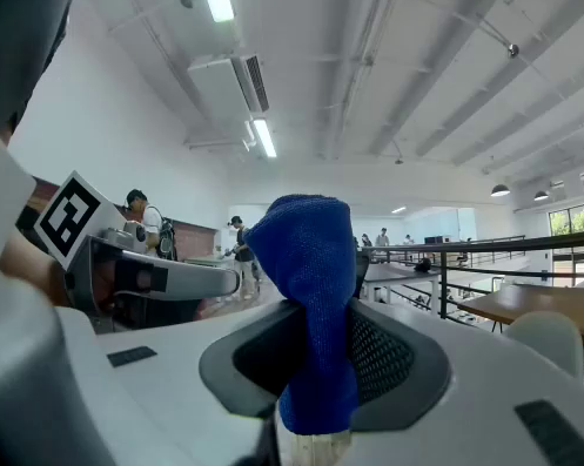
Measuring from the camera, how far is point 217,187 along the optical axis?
164.08 inches

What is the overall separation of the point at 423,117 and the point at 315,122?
7.819 ft

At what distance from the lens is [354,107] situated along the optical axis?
259.6 centimetres

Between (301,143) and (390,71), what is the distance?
2469 mm

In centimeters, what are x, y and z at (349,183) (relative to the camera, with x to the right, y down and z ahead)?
(152.8, -132.3, 448.1)

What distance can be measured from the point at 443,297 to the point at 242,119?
11.051ft

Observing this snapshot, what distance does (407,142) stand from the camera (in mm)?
3636

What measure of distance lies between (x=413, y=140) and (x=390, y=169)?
103.7 cm

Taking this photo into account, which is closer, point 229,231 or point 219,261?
point 219,261

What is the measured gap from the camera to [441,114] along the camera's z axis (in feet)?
8.057

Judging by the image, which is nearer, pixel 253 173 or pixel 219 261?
pixel 219 261

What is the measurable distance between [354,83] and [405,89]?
114.0cm

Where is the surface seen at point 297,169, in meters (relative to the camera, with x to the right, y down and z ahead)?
(0.125, -1.678, 4.550)

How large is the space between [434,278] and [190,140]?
420.1cm

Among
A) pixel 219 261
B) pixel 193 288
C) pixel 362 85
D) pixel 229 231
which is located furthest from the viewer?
pixel 229 231

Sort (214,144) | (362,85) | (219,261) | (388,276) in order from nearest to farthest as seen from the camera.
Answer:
(388,276)
(362,85)
(214,144)
(219,261)

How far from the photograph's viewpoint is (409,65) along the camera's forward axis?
158.1 centimetres

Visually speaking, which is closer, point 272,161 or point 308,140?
point 308,140

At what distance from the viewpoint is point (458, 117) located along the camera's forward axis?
7.566 ft

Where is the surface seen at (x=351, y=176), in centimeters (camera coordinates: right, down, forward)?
(159.5, -152.1, 445.6)

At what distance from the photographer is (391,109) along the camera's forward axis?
2616mm

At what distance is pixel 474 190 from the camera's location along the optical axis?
3.892 meters

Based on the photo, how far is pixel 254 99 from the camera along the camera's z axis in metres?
1.868
